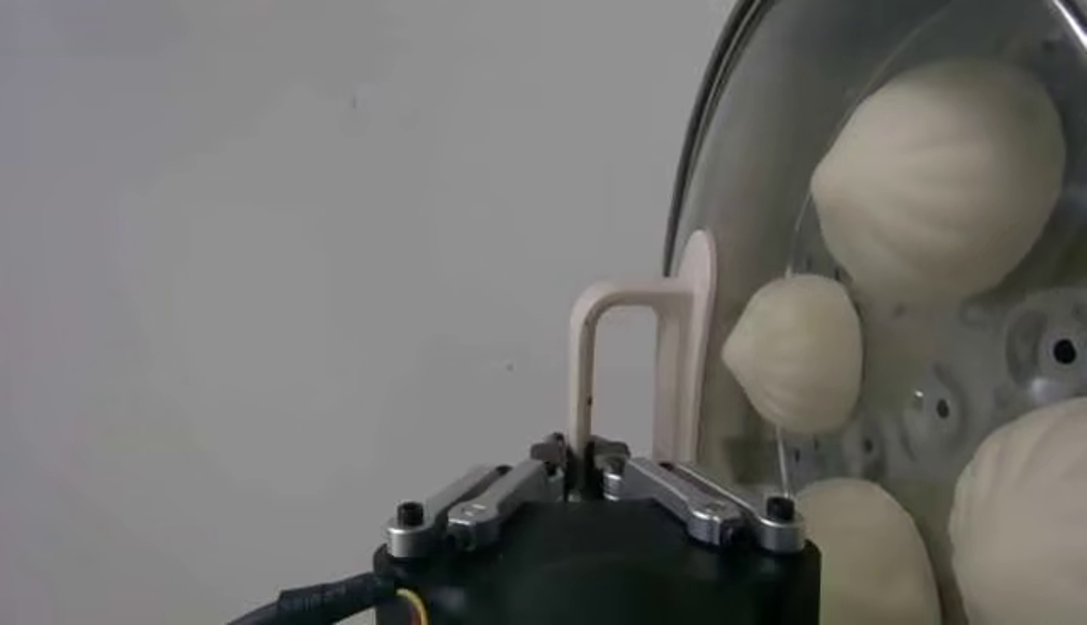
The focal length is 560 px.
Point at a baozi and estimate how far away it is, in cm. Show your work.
Pixel: (790, 354)
Opposite edges: (793, 277), (793, 430)
Span in the image = 430 - 277 = 153 px
Physical span: about 7.2 cm
Depth = focal length * physical span / span in the image = 560 * 7.2 / 153 = 26.4 cm
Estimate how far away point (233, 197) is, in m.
0.481
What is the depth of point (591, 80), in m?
0.452
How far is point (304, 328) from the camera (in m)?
0.506
